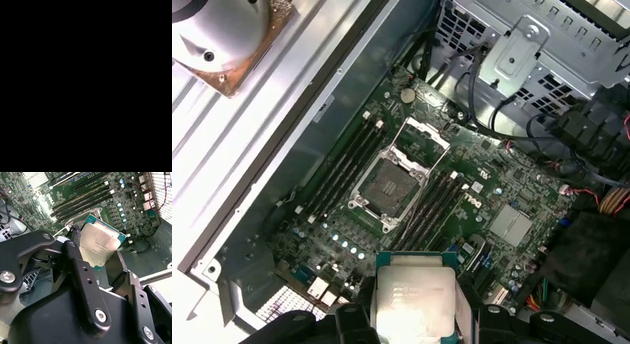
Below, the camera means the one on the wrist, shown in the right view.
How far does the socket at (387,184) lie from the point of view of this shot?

37.4 cm

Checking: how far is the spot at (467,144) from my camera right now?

38.0 cm

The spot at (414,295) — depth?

15.2 cm

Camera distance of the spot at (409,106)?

37.9 cm

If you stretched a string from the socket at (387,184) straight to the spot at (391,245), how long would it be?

8.0 cm

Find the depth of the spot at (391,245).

36.9 cm

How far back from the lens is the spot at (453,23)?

33.9 cm

